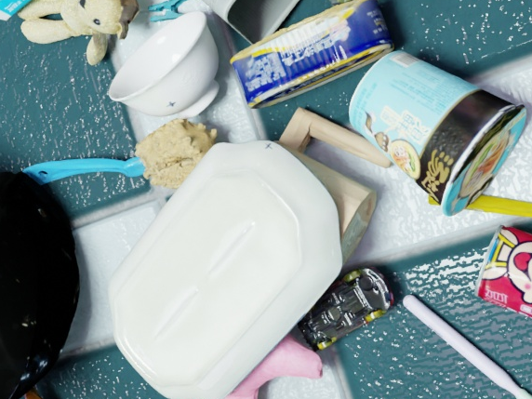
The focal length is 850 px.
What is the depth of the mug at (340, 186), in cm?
77.6
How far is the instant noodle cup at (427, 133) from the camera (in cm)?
72.1
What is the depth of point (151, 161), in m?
0.836
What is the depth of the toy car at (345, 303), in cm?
79.0
